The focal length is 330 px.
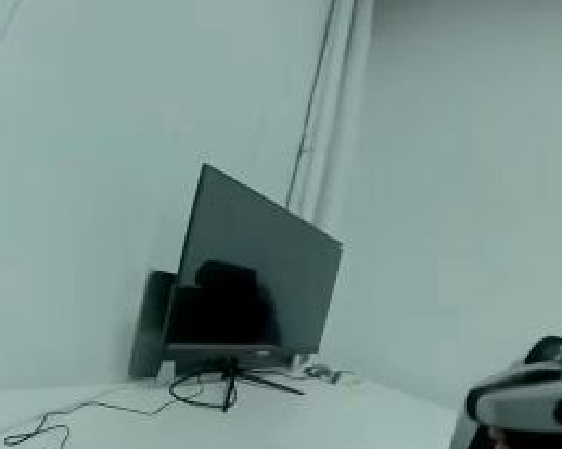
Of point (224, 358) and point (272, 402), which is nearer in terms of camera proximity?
point (272, 402)

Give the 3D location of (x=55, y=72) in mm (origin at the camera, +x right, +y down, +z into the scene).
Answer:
(-412, -314, 537)

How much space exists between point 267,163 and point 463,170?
0.81 metres

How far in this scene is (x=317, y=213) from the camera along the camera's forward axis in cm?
140.0

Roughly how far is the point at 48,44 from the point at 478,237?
1434 mm

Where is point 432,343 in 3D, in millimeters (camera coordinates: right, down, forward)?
(608, 441, 1187)

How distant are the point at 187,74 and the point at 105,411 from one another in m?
0.80

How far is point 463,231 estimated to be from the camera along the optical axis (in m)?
1.25

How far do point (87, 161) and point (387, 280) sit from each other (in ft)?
3.82

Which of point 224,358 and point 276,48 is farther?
point 276,48

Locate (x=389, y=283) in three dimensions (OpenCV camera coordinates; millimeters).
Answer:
(452, 230, 1330)

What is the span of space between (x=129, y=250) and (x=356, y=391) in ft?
2.87

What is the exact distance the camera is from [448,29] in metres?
1.50

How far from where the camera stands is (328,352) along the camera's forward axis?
1.36 m

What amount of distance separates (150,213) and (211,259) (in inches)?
9.00

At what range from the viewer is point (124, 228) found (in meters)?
0.68

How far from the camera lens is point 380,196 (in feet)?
4.73

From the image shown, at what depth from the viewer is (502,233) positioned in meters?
1.19

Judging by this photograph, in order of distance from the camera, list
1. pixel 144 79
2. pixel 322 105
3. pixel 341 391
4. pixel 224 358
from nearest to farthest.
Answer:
pixel 144 79 → pixel 224 358 → pixel 341 391 → pixel 322 105

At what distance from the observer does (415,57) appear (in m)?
1.54

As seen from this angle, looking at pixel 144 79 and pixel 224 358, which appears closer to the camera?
pixel 144 79

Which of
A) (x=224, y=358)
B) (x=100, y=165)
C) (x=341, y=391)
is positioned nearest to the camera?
(x=100, y=165)

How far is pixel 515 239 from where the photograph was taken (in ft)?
3.80
